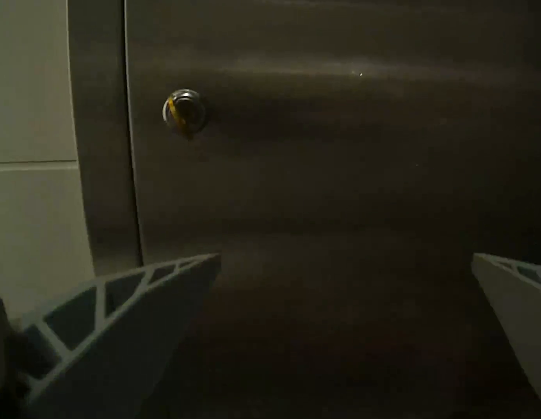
- Please give distance of the spot at (x=50, y=295) from the small yellowish key at (x=173, y=109). Report lengths in cm.
- 12.6 centimeters
- Please give distance of the spot at (x=368, y=252) from the spot at (x=139, y=35). Report lengths in cm.
- 17.3 centimeters
- Please give distance of the spot at (x=95, y=365) from the spot at (x=114, y=380). Report lengths in cm.
- 0.8 centimeters
- Please give distance of the spot at (x=79, y=46) from the spot at (x=122, y=115). Report lengths in cm.
- 3.7 centimeters
- Looking at this photo, what's the depth of the small yellowish key at (x=173, y=109)? Report lengths in cm.
- Maybe 18.3 centimeters.
- How far back from the spot at (x=114, y=380) is the spot at (x=79, y=46) along the optical axis? Report lengths in cm.
- 8.8 centimeters.
- How far does the camera sit from the spot at (x=50, y=295)? Report lengths in cm.
- I'd say 21.7 centimeters.
